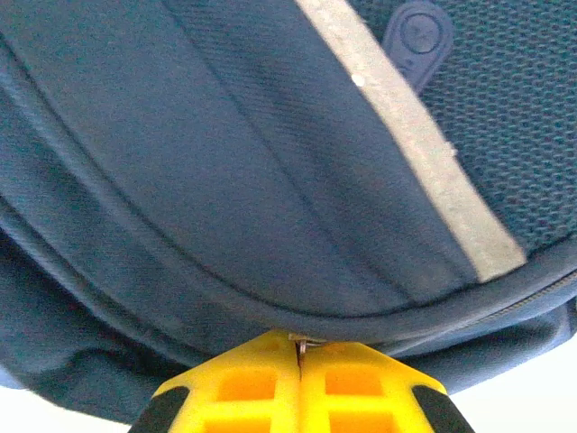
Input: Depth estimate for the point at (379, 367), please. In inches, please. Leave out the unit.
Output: 2.7
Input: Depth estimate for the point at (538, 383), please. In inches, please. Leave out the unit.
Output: 8.7
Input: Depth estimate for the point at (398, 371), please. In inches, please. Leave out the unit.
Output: 2.7
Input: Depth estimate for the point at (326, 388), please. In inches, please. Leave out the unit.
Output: 2.6
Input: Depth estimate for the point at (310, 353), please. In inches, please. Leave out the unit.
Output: 3.0
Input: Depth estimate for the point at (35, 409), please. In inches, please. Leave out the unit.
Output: 6.8
